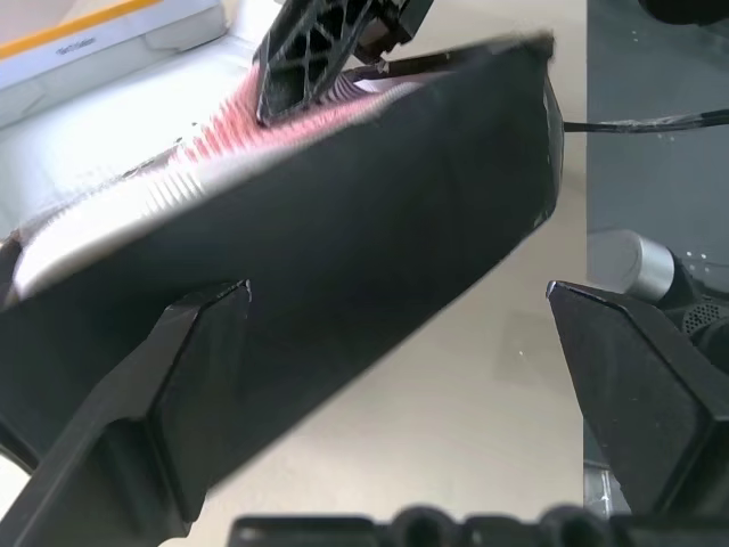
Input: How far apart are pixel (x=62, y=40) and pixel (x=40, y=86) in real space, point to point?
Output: Roughly 2.7 cm
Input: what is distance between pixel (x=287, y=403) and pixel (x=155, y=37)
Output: Roughly 24.6 cm
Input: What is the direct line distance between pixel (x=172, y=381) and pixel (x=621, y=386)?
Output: Roughly 7.4 cm
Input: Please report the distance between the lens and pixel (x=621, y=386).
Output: Roughly 7.8 cm
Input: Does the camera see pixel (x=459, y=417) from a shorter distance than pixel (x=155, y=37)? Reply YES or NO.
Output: YES
